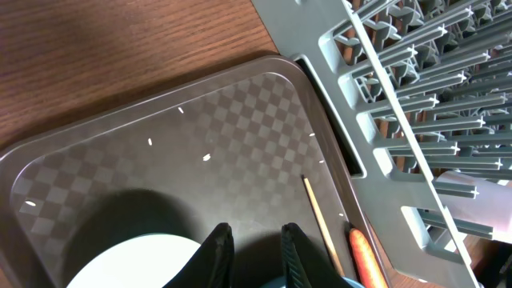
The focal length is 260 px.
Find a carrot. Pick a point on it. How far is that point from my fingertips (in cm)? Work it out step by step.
Where the fingertips would meet: at (255, 236), depth ≈ 9.5 cm
Carrot: at (370, 274), depth ≈ 29.6 cm
Ahead = object depth − fingertip depth = 29.6 − 9.5 = 20.1 cm
Right of the fingertips ≈ 13.1 cm
Down from the fingertips ≈ 11.6 cm
Total distance = √(ahead² + right² + down²) = √(20.1² + 13.1² + 11.6²) = 26.6 cm
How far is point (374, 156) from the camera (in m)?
0.26
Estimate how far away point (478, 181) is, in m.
0.31
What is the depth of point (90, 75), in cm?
21.9
